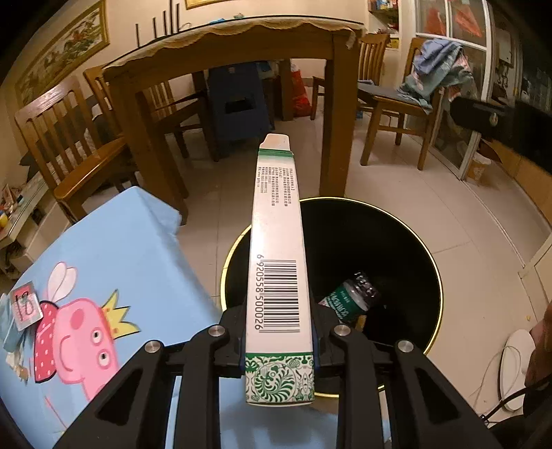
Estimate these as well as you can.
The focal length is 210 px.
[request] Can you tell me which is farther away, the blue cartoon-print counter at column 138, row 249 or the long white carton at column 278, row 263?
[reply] blue cartoon-print counter
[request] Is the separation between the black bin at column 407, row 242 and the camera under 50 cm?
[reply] yes
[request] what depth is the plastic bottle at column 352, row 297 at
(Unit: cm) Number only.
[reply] 29.7
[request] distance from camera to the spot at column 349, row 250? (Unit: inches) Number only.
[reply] 12.6
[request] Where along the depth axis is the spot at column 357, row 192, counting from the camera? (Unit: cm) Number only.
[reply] 97.0
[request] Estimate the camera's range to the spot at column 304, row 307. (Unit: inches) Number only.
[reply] 3.3
